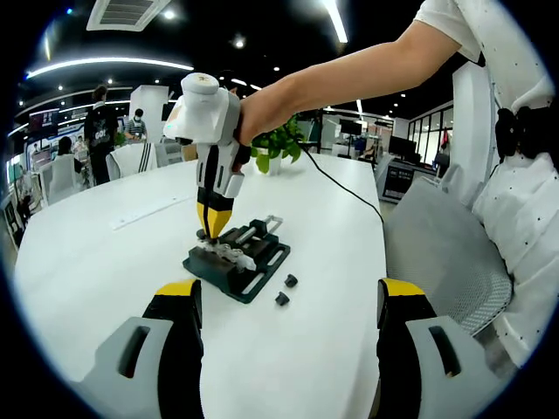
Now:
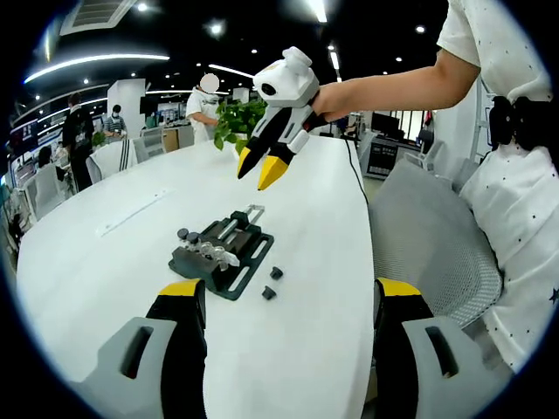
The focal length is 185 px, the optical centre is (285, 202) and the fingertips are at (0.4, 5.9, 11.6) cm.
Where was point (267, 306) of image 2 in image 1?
[279, 311]
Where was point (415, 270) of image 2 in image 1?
[429, 282]
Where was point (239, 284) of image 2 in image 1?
[253, 288]
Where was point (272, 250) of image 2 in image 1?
[288, 260]
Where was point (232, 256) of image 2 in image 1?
[250, 259]
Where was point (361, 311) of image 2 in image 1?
[365, 314]
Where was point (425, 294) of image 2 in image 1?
[438, 304]
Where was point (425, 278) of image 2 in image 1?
[439, 290]
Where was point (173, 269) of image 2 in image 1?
[187, 268]
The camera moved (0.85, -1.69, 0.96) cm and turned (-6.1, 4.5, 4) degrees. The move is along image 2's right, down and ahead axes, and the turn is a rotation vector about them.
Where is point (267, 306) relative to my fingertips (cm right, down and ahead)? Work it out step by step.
Same point in image 1: (279, 311)
Lens distortion: significant, but it mostly cancels in the depth
Without the rotation = (279, 311) rotated by (6.1, -4.5, -4) degrees = (272, 287)
Disparity in y = 287 - 306 = -19 px
Pixels from centre = 287 - 202 = 85 px
Depth = (focal length * move down - pixels from centre * move ahead) / disparity = (185 * (-1.69) - 85 * 0.96) / (-19) = (-312.65 - 81.6) / (-19) = -394.25 / (-19) = 20.8 cm
Right of the camera ≈ -2.3 cm
Down from the camera ≈ 13.3 cm
Offset = (right, down, depth) - fingertips = (-2.3, 13.3, 20.8) - (0.4, 5.9, 11.6) = (-2.7, 7.4, 9.2) cm
Would closing now pinch that exact spot? no
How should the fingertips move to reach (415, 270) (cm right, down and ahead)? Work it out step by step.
Same point in image 1: (429, 282)
Lens distortion: too large to triangulate
Depth by eye ≈ 22.1 cm
Right of the camera ≈ 20.2 cm
Down from the camera ≈ 10.6 cm
Offset = (right, down, depth) - fingertips = (20.2, 10.6, 22.1) - (0.4, 5.9, 11.6) = (19.8, 4.7, 10.5) cm
Would closing now pinch that exact spot? no
